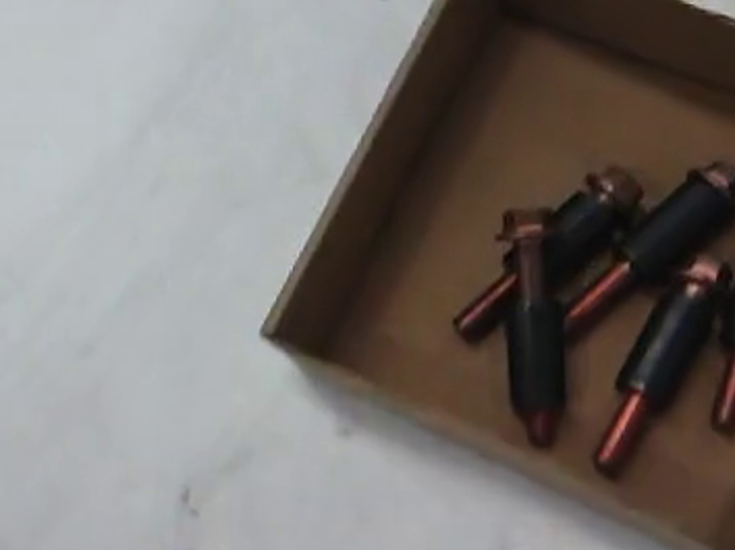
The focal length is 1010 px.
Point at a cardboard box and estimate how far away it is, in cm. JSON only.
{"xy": [551, 67], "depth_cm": 34.3}
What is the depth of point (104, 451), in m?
0.352
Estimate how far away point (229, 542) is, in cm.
33.7
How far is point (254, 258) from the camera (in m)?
0.353
